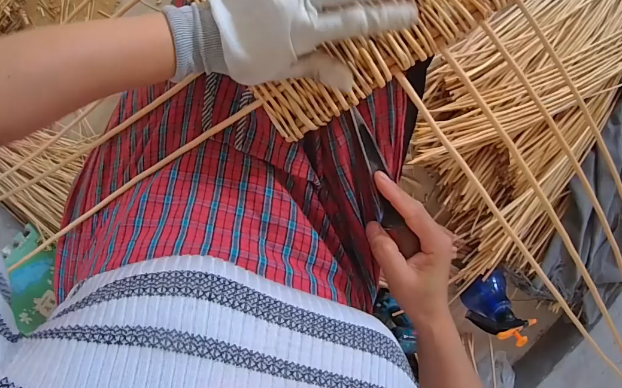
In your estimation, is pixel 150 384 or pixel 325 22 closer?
pixel 150 384

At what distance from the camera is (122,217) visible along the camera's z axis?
32.4cm

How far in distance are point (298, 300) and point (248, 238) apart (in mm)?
97

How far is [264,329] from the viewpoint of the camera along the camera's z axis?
0.710ft

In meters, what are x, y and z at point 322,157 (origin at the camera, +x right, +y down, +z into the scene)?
(0.011, -0.035, 0.358)

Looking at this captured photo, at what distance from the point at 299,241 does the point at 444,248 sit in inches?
5.40

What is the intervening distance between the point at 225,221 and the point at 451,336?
262 mm

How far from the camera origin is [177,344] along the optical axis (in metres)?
0.18

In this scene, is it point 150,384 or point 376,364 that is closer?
point 150,384

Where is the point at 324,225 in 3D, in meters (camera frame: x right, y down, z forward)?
(0.013, 0.032, 0.371)

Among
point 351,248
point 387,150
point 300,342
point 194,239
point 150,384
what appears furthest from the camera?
point 351,248

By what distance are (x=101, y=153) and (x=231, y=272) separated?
0.23 meters

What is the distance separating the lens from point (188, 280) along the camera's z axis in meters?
0.21

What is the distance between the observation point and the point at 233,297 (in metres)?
0.22

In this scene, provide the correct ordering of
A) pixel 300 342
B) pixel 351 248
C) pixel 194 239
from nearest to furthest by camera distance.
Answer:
pixel 300 342 → pixel 194 239 → pixel 351 248

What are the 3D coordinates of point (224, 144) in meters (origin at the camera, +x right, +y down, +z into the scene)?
(-0.084, -0.048, 0.351)

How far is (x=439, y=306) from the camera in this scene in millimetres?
347

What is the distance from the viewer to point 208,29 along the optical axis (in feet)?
0.83

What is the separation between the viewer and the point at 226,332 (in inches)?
7.81

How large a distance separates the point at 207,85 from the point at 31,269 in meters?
0.69

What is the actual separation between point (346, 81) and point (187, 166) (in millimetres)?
170

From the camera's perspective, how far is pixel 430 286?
0.33 metres

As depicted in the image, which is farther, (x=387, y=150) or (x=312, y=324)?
(x=387, y=150)
